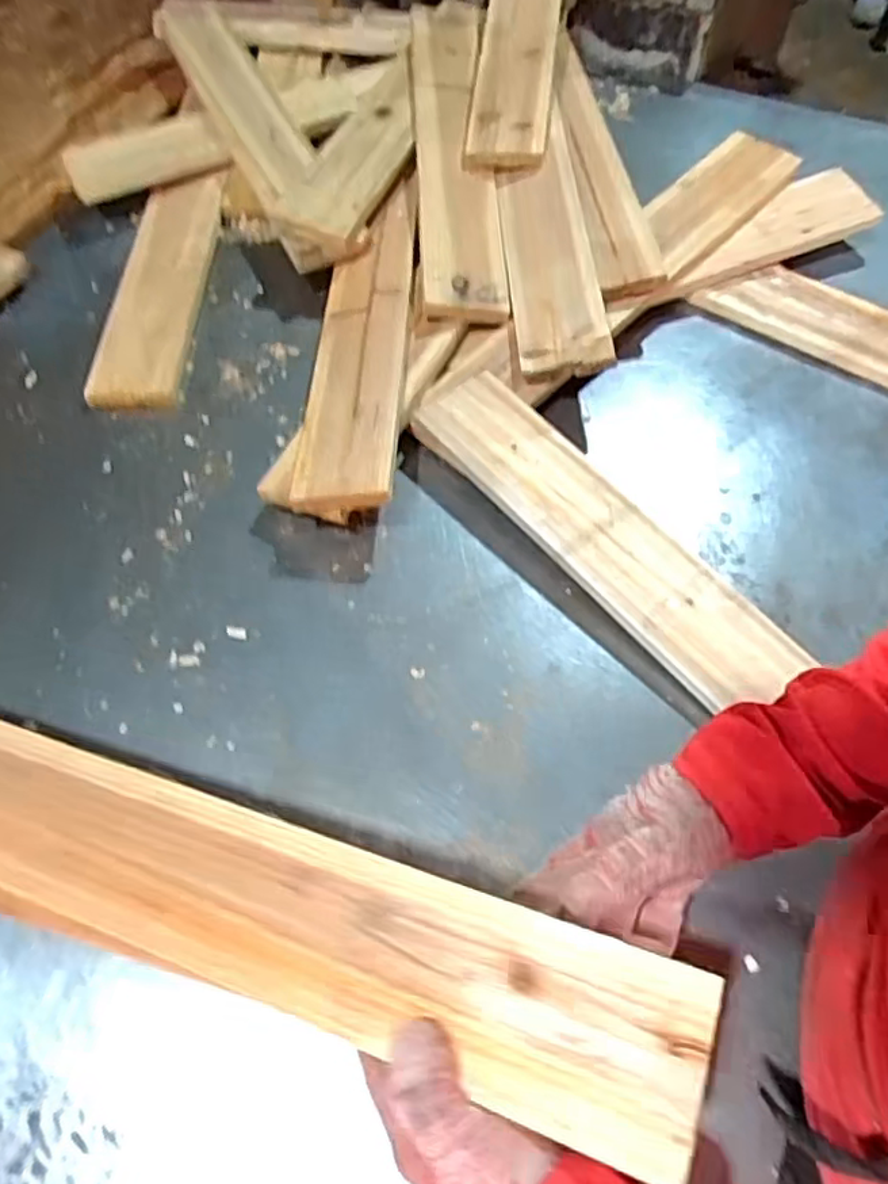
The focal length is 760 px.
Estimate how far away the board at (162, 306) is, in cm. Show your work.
Edge pixels: (188, 181), (129, 408)
True size ≈ 23.3 cm
Size in the image = √((188 − 129)² + (408 − 181)²) = 235 px
Depth = focal length × true size ÷ size in the image = 760 × 23.3 ÷ 235 = 75.4 cm
